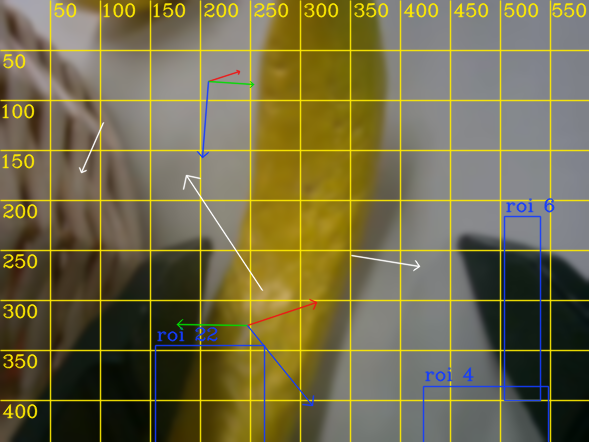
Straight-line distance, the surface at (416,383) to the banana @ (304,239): 50mm.
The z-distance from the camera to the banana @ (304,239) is 89mm.
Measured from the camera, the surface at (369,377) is 100mm away.
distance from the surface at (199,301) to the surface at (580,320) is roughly 74mm
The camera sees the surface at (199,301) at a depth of 83mm.
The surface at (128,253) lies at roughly 102mm from the camera.
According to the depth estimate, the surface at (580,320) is 61mm from the camera.
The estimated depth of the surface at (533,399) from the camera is 72mm.
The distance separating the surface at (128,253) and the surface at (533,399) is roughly 104mm.
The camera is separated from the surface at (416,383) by 97mm.
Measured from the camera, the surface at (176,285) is 75mm away.
